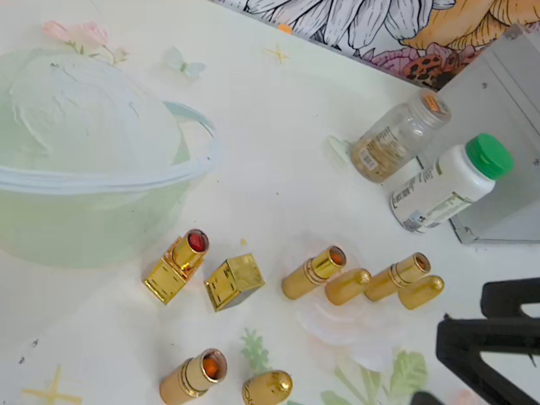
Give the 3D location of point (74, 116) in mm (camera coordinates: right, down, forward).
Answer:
(-162, -67, 337)

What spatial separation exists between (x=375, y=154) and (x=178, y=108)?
0.707 ft

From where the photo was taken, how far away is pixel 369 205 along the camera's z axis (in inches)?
19.16

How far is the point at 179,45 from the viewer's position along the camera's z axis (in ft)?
1.491

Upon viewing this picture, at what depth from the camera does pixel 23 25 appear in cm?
35.4

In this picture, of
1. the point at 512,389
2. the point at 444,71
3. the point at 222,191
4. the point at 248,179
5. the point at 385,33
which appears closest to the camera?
the point at 512,389

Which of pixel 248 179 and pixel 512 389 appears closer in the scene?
pixel 512 389

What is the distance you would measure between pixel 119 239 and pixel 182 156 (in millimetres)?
101

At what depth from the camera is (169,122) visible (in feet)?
1.287

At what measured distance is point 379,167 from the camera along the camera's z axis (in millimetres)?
496

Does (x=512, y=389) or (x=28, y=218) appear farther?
(x=28, y=218)

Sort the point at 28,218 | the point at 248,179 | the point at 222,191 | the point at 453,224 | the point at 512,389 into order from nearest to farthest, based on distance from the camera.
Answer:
the point at 512,389 < the point at 28,218 < the point at 222,191 < the point at 248,179 < the point at 453,224

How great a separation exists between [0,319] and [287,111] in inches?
13.76

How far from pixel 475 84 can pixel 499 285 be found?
356mm

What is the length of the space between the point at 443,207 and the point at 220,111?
235 mm

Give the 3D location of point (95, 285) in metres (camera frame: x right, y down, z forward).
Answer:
(-0.117, 0.051, 0.281)

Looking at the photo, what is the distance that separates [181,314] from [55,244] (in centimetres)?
9.8

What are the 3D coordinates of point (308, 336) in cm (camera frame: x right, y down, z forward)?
(2.6, 9.6, 35.9)

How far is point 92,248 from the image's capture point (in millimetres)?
292

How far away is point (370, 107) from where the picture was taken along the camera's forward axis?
1.945 ft

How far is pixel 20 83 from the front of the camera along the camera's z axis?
1.062 feet

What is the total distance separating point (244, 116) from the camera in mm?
454

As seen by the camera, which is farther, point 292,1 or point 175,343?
point 292,1
